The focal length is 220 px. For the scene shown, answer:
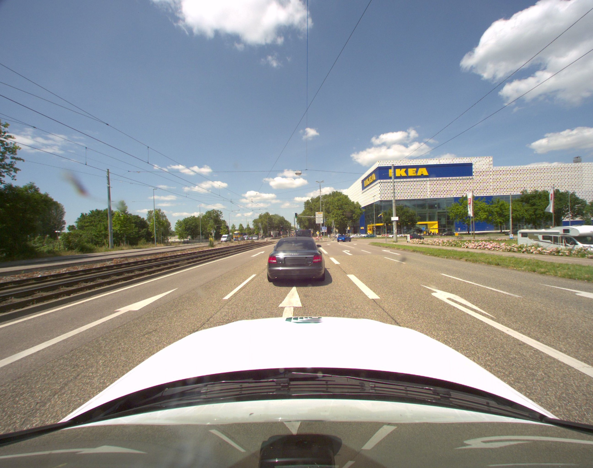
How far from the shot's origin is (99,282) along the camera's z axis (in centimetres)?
866

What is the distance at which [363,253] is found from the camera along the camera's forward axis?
639 inches

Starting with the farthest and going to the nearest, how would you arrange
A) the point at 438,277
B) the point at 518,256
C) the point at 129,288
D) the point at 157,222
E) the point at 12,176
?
1. the point at 157,222
2. the point at 12,176
3. the point at 518,256
4. the point at 438,277
5. the point at 129,288

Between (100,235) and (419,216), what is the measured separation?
4158 inches

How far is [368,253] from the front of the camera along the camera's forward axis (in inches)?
660

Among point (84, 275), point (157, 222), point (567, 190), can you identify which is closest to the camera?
point (84, 275)

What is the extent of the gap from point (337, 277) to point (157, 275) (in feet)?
22.1

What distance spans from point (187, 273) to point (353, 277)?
657 centimetres

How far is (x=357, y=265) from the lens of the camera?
34.4 ft

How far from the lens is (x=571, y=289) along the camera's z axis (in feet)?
18.4

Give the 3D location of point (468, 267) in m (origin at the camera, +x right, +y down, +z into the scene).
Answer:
(6.97, 1.45, 9.22)

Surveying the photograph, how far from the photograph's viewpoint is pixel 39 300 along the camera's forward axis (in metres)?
5.90

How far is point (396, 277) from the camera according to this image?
7.36m

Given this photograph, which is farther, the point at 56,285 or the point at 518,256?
the point at 518,256

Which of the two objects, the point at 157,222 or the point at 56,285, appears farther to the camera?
the point at 157,222

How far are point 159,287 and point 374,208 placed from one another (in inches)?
2508

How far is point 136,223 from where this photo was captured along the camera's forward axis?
79683 mm

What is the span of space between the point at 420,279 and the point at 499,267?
5.09m

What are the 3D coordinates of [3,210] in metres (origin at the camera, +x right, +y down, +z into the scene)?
(-28.59, -2.08, 21.34)

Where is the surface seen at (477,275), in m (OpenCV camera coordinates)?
(6.12, 1.46, 7.68)

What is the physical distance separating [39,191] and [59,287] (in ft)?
83.0

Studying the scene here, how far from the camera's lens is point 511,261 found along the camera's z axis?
31.0 feet

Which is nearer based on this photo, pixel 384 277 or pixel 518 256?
pixel 384 277
